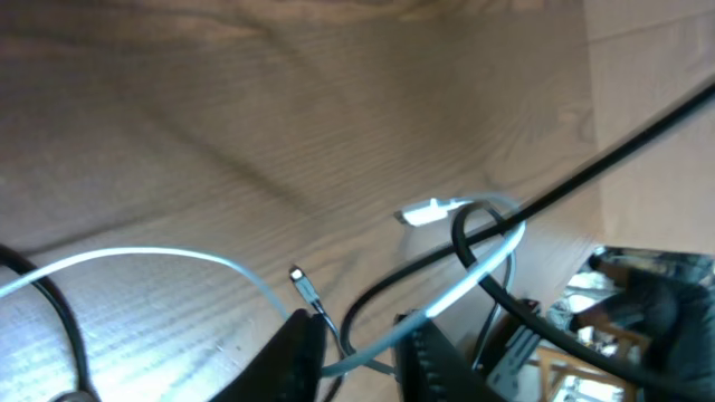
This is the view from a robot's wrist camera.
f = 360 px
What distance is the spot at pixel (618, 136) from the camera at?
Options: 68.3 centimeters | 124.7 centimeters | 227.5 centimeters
68.3 centimeters
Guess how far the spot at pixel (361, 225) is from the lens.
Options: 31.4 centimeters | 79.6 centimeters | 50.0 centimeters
31.4 centimeters
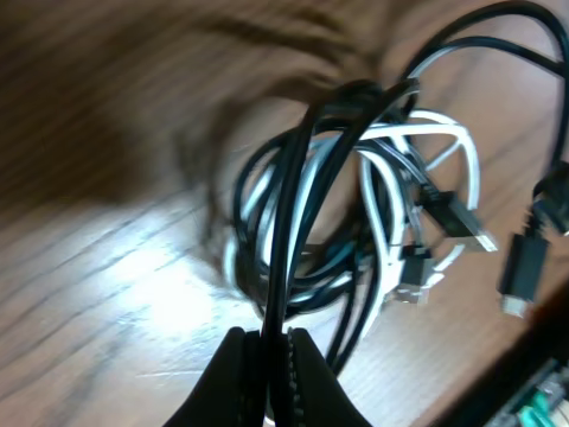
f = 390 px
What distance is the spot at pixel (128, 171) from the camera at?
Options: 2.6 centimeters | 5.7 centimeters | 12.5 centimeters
12.5 centimeters
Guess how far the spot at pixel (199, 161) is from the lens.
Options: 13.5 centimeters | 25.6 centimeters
13.5 centimeters
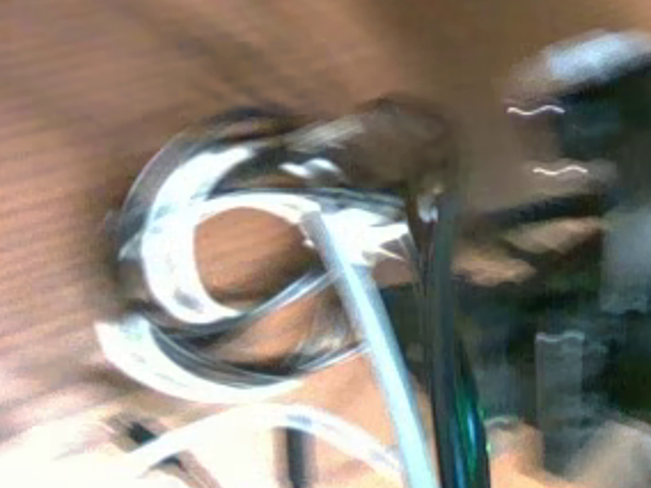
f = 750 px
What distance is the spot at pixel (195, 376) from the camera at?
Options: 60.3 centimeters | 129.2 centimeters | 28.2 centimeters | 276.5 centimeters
28.2 centimeters
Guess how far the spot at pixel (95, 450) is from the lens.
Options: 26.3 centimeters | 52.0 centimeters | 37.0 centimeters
26.3 centimeters
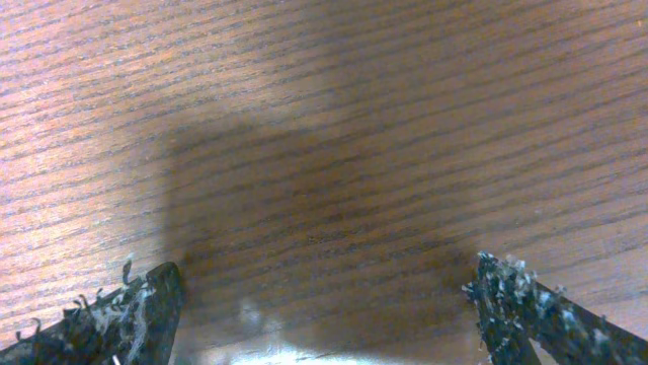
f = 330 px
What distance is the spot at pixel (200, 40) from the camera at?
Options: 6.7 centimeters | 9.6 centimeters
9.6 centimeters
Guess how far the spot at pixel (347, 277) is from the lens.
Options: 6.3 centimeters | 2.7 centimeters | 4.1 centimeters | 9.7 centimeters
9.7 centimeters
